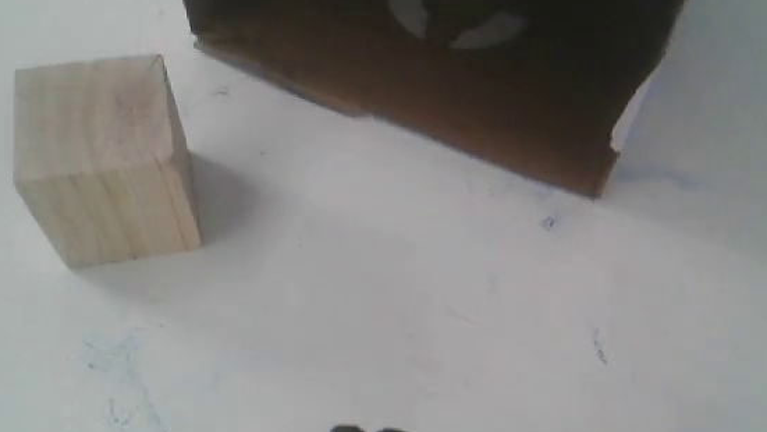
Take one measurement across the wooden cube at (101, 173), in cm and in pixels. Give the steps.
Real size ~ 8.4 cm
Edges: (85, 61), (115, 261)
Apparent size = sqrt((115 - 85)**2 + (261 - 61)**2) = 202 px
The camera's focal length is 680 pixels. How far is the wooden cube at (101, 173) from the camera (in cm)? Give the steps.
Depth = focal length * real size / apparent size = 680 * 8.4 / 202 = 28.3 cm
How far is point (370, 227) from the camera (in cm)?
32.9
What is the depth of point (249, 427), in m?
0.279
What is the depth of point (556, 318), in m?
0.309
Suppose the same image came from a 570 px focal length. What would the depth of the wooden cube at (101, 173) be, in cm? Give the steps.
Depth = focal length * real size / apparent size = 570 * 8.4 / 202 = 23.7 cm
